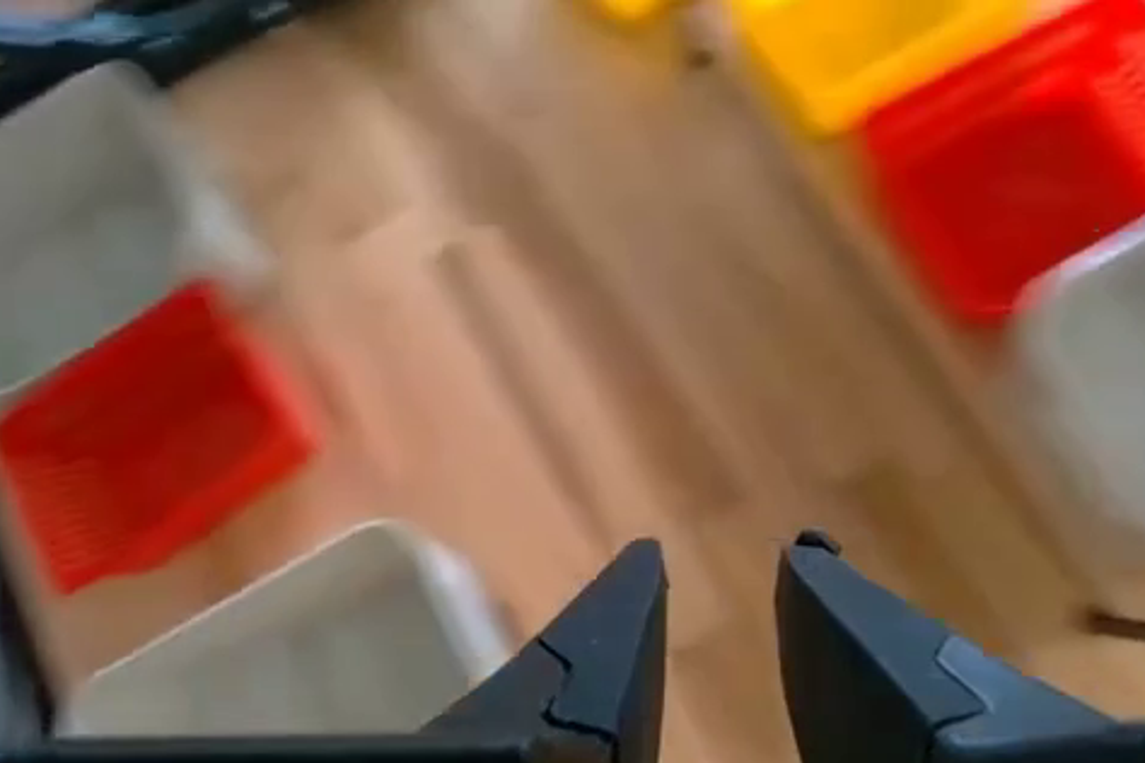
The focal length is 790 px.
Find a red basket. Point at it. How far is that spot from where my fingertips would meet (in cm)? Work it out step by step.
Where the fingertips would meet: pixel (722, 570), depth: about 10.9 cm
Red basket: pixel (155, 433), depth: about 47.7 cm
Ahead = object depth - fingertip depth = 47.7 - 10.9 = 36.8 cm
Right of the fingertips: about -31.2 cm
Down from the fingertips: about -2.1 cm
Total distance = sqrt(ahead^2 + right^2 + down^2) = sqrt(36.8^2 + (-31.2)^2 + (-2.1)^2) = 48.3 cm
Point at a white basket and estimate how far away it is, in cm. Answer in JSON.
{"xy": [341, 650], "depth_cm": 44.3}
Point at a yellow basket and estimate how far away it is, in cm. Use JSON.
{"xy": [846, 51], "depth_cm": 44.1}
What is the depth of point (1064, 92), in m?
0.426
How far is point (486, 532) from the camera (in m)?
0.447
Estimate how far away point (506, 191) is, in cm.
49.4
